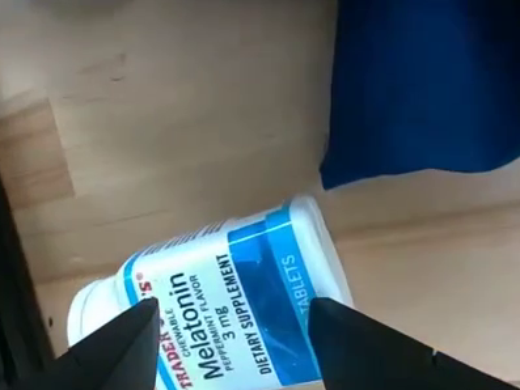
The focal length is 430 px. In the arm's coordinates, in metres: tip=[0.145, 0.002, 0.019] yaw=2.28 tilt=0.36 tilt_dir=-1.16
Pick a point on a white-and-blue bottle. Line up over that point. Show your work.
White-and-blue bottle: pixel (218, 321)
Spot straight below the gripper: (242, 310)
Error right in the image ≈ -0.007 m
Error up in the image ≈ -0.003 m
Image right, in the arm's axes = (cos(yaw), sin(yaw)) = (cos(2.28), sin(2.28)) = (-0.651, 0.759)
Image up, in the arm's axes = (-sin(yaw), cos(yaw)) = (-0.759, -0.651)
Move = error right × image right + error up × image up = -0.007 × (-0.651, 0.759) + (-0.003) × (-0.759, -0.651) = (0.007, -0.003) m
Goal = tip + move = (0.145, 0.002) + (0.007, -0.003) = (0.152, -0.001) m
Length of the move = √(0.007² + (-0.003)²) = 0.008 m
Lined up already (within 0.02 m)? 0.008 < 0.02, so yes
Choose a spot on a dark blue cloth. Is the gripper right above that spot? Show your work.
Dark blue cloth: pixel (472, 90)
Spot straight below the gripper: (242, 310)
Error right in the image ≈ 0.051 m
Error up in the image ≈ 0.055 m
Image right, in the arm's axes = (cos(yaw), sin(yaw)) = (cos(2.28), sin(2.28)) = (-0.651, 0.759)
Image up, in the arm's axes = (-sin(yaw), cos(yaw)) = (-0.759, -0.651)
Move = error right × image right + error up × image up = 0.051 × (-0.651, 0.759) + 0.055 × (-0.759, -0.651) = (-0.075, 0.003) m
Goal = tip + move = (0.145, 0.002) + (-0.075, 0.003) = (0.070, 0.005) m
Length of the move = √((-0.075)² + 0.003²) = 0.075 m
Lined up (within 0.02 m)? 0.075 ≥ 0.02, so no
